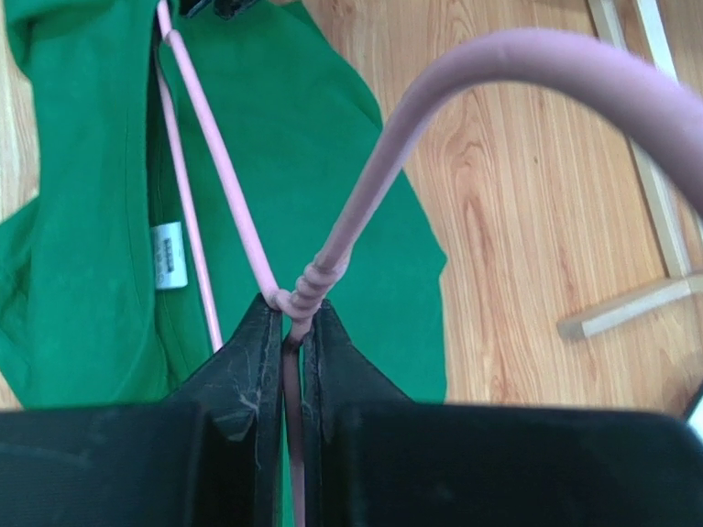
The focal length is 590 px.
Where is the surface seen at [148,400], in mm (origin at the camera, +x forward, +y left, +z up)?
(261, 92, -62)

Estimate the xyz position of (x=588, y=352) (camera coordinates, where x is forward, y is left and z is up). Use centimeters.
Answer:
(47.2, -18.1, -6.8)

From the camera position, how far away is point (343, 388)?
0.297 feet

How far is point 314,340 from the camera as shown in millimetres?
113

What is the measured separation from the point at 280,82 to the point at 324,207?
0.08 meters

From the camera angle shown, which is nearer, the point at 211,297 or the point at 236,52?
the point at 211,297

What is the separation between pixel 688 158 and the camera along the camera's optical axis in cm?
4.8

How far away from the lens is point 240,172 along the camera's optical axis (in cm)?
32.0

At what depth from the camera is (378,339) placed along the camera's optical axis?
32.6 centimetres

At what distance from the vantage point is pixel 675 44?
0.56m

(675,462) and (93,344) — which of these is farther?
(93,344)

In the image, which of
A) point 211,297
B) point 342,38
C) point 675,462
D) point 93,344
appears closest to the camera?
point 675,462

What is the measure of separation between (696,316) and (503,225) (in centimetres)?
21.8

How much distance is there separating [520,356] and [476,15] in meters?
0.26

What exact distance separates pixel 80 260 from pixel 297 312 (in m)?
0.20

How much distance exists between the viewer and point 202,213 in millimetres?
301

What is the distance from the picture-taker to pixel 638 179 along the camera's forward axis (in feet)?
1.71

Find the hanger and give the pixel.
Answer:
(367, 187)
